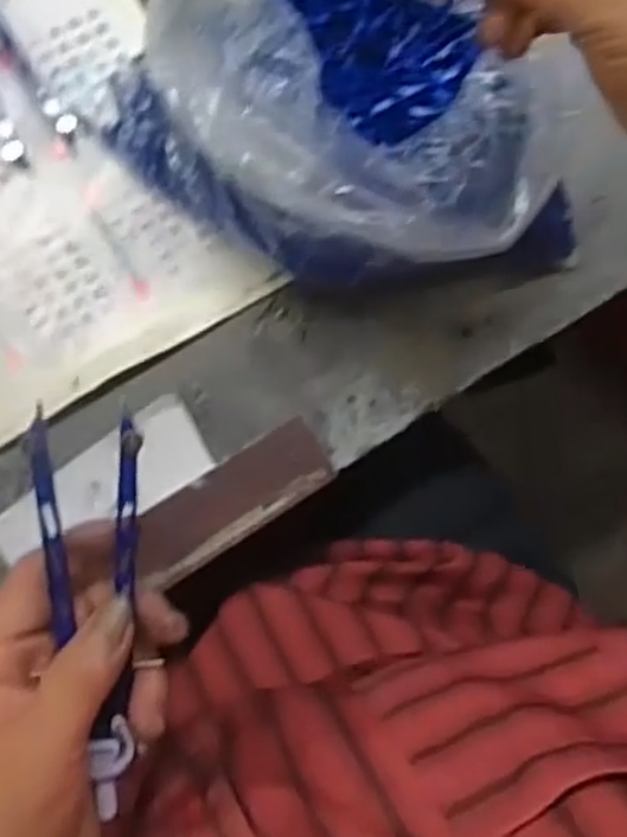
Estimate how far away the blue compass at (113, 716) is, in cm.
30.1
